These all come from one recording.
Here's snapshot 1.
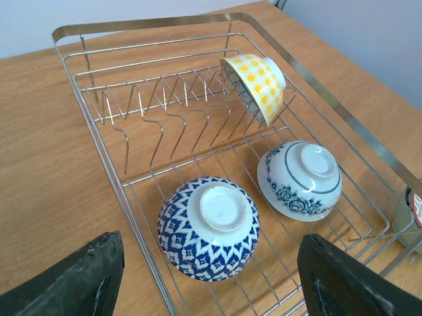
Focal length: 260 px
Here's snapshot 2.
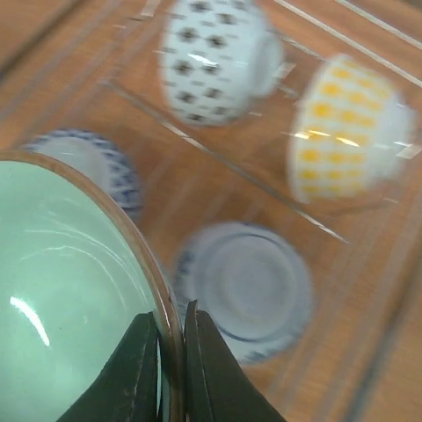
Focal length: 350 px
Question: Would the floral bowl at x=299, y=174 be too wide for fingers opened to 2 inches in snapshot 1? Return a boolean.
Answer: true

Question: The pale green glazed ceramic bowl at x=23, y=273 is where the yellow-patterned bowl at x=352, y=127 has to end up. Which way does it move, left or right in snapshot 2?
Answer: left

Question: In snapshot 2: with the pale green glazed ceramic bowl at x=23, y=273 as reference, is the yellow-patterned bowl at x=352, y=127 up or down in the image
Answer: up

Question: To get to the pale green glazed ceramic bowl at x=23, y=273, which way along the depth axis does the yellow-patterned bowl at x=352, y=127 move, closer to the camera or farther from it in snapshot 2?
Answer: closer

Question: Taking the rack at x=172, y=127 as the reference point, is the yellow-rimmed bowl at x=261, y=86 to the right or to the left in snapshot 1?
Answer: right

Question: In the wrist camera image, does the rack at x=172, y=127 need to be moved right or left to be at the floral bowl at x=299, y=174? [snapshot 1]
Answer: right

